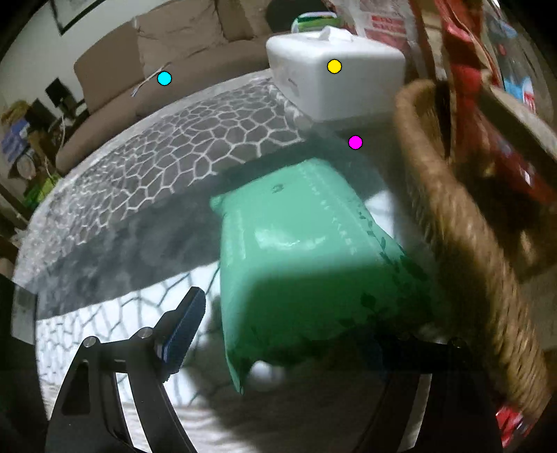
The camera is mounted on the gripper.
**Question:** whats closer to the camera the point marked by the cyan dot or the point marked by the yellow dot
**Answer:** The point marked by the yellow dot.

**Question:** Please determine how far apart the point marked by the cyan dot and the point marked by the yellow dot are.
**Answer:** 905 millimetres.

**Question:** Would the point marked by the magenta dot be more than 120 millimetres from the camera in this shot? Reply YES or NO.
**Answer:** YES.

